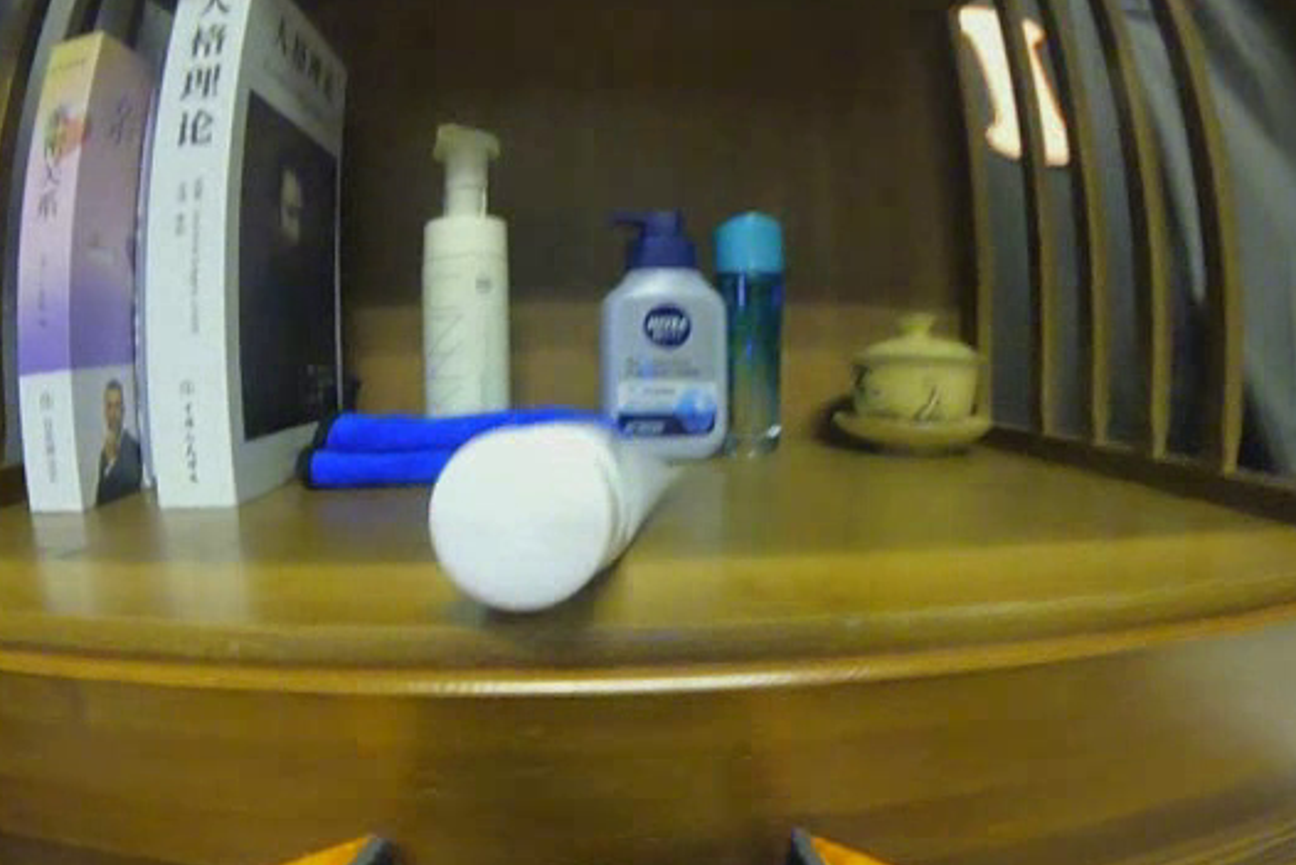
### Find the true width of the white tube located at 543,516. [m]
About 0.039 m across.

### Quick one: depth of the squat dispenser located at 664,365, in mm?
Maybe 381 mm.

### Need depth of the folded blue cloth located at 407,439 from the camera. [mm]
327 mm.

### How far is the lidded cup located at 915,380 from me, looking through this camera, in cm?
Estimated at 40.0 cm.

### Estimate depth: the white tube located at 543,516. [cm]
It's about 15.0 cm away.

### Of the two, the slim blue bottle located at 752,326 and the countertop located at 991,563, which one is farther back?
The slim blue bottle is farther.

